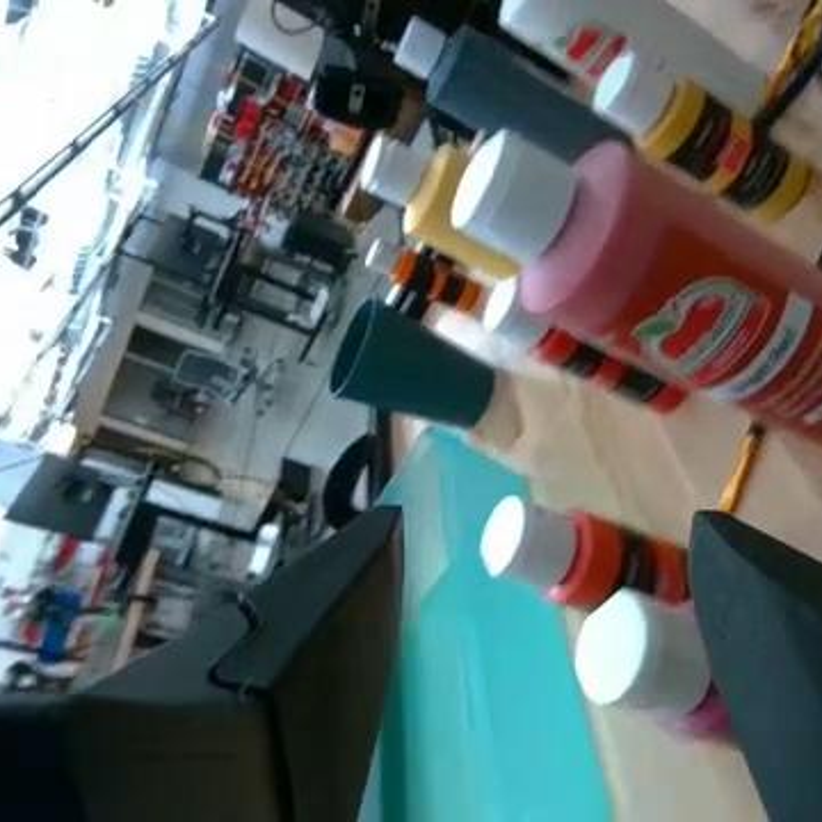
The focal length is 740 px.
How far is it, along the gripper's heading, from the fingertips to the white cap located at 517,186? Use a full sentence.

Ignoring sideways offset, the white cap located at 517,186 is ahead of the fingertips along the tool axis by 9.3 cm.

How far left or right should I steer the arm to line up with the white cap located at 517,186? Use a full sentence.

The arm's lateral step to align the jaws with the white cap located at 517,186 is 0.6 cm to the left.

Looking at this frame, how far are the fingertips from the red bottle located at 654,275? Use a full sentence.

The gap between the jaw tips and the red bottle located at 654,275 is about 9.7 cm.

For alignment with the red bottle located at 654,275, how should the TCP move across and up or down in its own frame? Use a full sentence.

To center the red bottle located at 654,275 on the tool axis, the gripper moves 2.9 cm to the right and 2.6 cm up.

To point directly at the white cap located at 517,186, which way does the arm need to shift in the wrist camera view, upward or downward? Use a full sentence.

Going by the hand-eye camera, the hand must shift toward the white cap located at 517,186 up.

